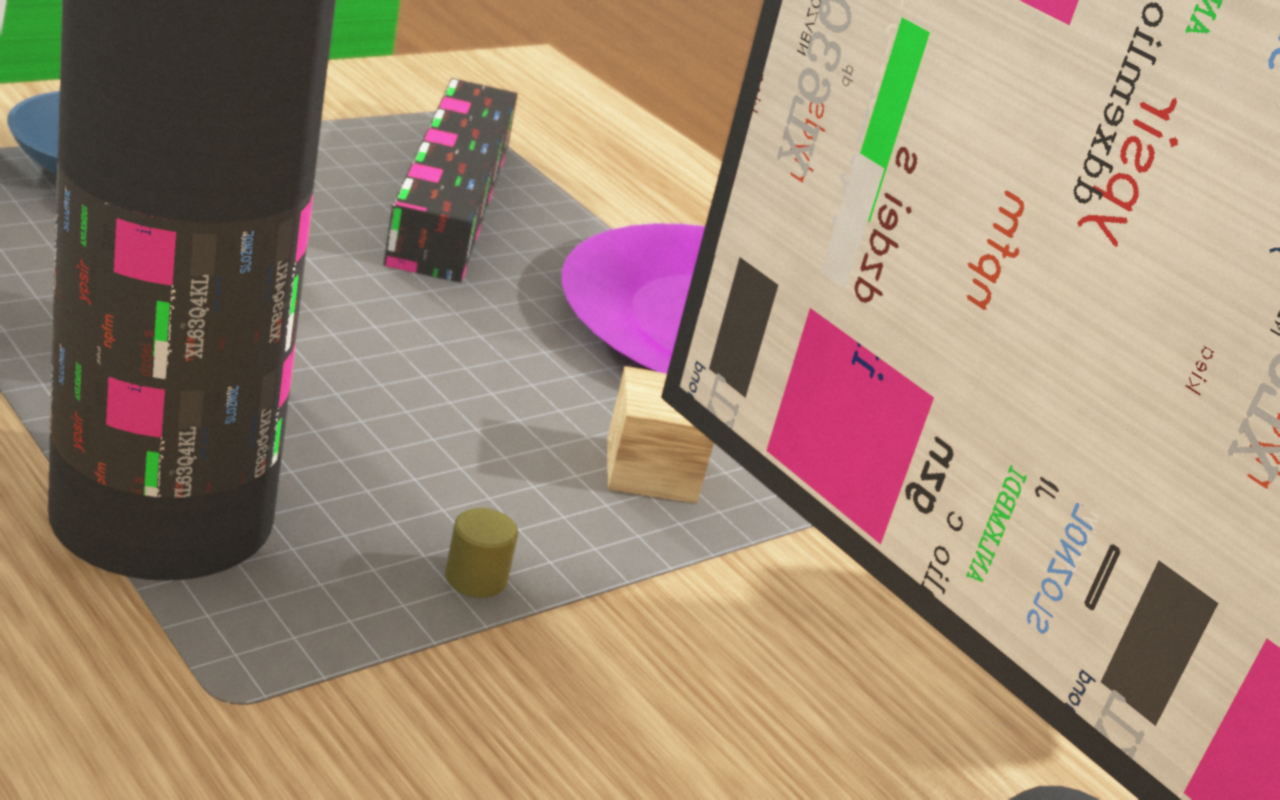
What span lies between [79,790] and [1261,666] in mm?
369

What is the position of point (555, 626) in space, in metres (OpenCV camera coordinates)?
(-0.034, 0.091, 0.655)

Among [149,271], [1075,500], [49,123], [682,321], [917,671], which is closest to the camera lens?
[1075,500]

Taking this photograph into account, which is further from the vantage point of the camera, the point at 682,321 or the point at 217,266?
the point at 682,321

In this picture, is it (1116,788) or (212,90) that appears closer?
(212,90)

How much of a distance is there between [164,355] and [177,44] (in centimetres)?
11.5

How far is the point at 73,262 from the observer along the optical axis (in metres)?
0.566

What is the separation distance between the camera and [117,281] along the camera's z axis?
55.9 centimetres

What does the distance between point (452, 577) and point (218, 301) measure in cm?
15.5

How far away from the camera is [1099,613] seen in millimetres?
498

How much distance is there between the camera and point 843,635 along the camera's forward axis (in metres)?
0.689

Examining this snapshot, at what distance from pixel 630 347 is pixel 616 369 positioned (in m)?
0.014

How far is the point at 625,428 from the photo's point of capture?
28.47 inches

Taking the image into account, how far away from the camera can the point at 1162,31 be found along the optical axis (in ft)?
1.457

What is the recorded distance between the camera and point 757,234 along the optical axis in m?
0.580

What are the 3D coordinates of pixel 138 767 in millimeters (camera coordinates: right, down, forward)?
(-168, 123, 548)

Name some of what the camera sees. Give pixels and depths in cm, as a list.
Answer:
- cylinder [481, 552]: 64.4 cm

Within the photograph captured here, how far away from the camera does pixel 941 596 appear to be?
546 mm
